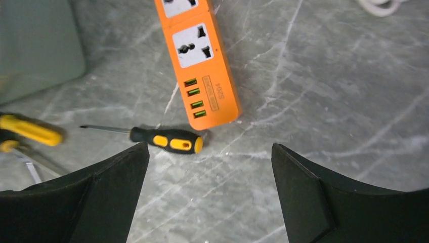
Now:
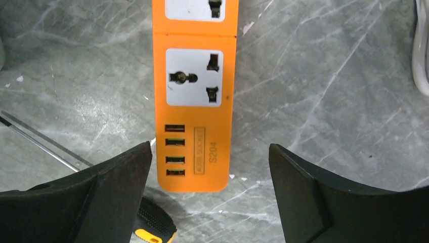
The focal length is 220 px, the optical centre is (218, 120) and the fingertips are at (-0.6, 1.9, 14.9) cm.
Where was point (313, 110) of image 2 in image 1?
[281, 54]
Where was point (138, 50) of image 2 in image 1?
[152, 44]
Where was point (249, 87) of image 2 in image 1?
[227, 49]
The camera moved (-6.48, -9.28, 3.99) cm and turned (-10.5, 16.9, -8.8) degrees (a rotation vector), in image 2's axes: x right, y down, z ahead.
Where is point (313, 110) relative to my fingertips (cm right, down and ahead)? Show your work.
In image 1: (281, 54)
Lens distortion: small
Without the rotation = (281, 54) rotated by (10.5, -16.9, 8.8) degrees = (229, 17)
Parallax in y = 17 - 110 = -93 px
Pixels from centre = 17 - 120 = -103 px
Depth = (focal length × move down - pixels from centre × move ahead) / parallax = (220 × (-9.28) - (-103) × 3.99) / (-93) = (-2041.6 - (-410.97)) / (-93) = -1630.63 / (-93) = 17.5 cm
Right of the camera = (x - centre x) × depth / focal length = (313 - 218) × 17.5 / 220 = 7.6 cm
Down from the camera = (y - centre y) × depth / focal length = (110 - 120) × 17.5 / 220 = -0.8 cm
From the fingertips = (right, down, depth) - fingertips = (7.6, -0.8, 17.5) - (-0.6, 1.9, 14.9) = (8.2, -2.7, 2.6) cm
Would the fingertips close on that exact spot? no
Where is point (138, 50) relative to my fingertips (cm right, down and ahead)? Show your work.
In image 1: (152, 44)
Lens distortion: small
Without the rotation = (152, 44) rotated by (10.5, -16.9, 8.8) degrees = (81, -39)
Parallax in y = -39 - 50 = -89 px
Pixels from centre = -39 - 120 = -159 px
Depth = (focal length × move down - pixels from centre × move ahead) / parallax = (220 × (-9.28) - (-159) × 3.99) / (-89) = (-2041.6 - (-634.41)) / (-89) = -1407.19 / (-89) = 15.8 cm
Right of the camera = (x - centre x) × depth / focal length = (138 - 218) × 15.8 / 220 = -5.7 cm
Down from the camera = (y - centre y) × depth / focal length = (50 - 120) × 15.8 / 220 = -5.0 cm
From the fingertips = (right, down, depth) - fingertips = (-5.7, -5.0, 15.8) - (-0.6, 1.9, 14.9) = (-5.1, -6.9, 0.9) cm
Would the fingertips close on that exact spot? no
